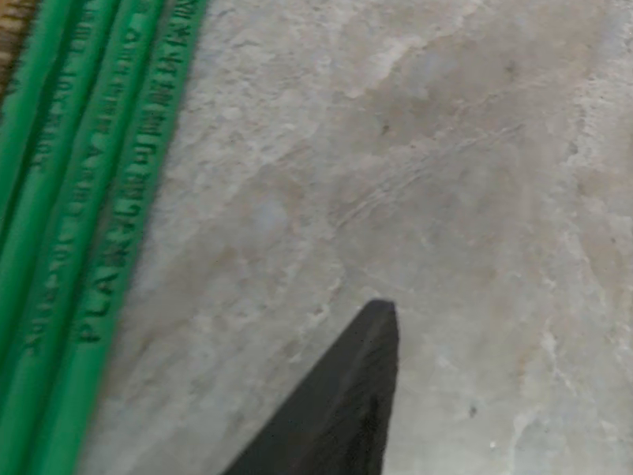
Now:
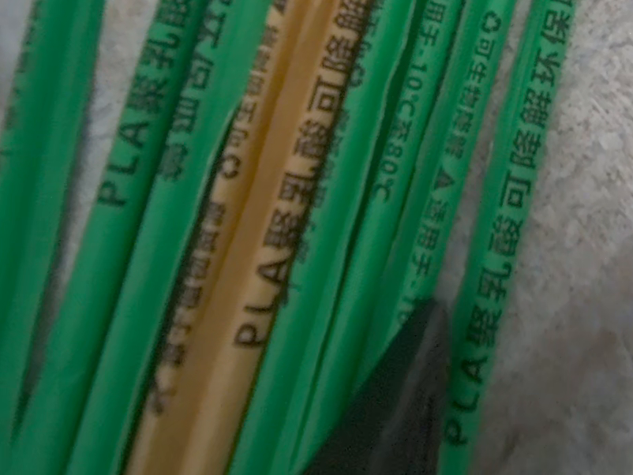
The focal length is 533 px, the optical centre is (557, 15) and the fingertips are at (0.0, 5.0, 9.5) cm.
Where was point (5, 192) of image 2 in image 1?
out of view
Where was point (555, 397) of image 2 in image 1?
[185, 302]
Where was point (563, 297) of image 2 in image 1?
[192, 229]
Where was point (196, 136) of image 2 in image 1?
out of view
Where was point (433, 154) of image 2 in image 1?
[85, 134]
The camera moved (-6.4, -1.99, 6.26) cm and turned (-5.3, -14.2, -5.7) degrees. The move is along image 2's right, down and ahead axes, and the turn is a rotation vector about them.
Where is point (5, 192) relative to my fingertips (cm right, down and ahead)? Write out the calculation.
Same point in image 1: out of view, so can't triangulate
Depth ≈ 9.2 cm
Right of the camera = (x − centre x) × depth ÷ focal length = (5 − 557) × 9.2 ÷ 533 = -9.5 cm
Down from the camera = (y − centre y) × depth ÷ focal length = (192 − 15) × 9.2 ÷ 533 = 3.1 cm
From the fingertips = (right, down, depth) − fingertips = (-9.5, 3.1, 9.2) − (0.0, 5.0, 9.5) = (-9.5, -1.9, -0.3) cm
Between the fingers? no
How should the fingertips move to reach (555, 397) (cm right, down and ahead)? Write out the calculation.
Same point in image 1: (185, 302)
Lens distortion: small
Without the rotation = (185, 302) rotated by (5.3, 14.2, 5.7) degrees = (346, 185)
Shift in y = 185 − 397 = -212 px
Pixels from centre = 185 − 15 = 170 px
Depth = (focal length × move down − pixels from centre × move ahead) ÷ shift = (533 × (-1.99) − 170 × 6.26) ÷ (-212) = (-1060.67 − 1064.2) ÷ (-212) = -2124.87 ÷ (-212) = 10.0 cm
Right of the camera ≈ 0.0 cm
Down from the camera ≈ 6.7 cm
From the fingertips = (right, down, depth) − fingertips = (0.0, 6.7, 10.0) − (0.0, 5.0, 9.5) = (0.0, 1.7, 0.5) cm
Between the fingers? maybe
